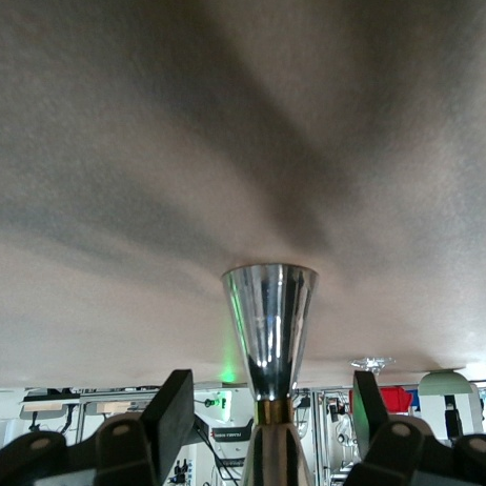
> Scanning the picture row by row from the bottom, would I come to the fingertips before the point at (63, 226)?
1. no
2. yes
2
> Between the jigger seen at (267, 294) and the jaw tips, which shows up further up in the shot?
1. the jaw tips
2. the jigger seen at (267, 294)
2
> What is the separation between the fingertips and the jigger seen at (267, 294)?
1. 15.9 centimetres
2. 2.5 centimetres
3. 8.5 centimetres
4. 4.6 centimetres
4
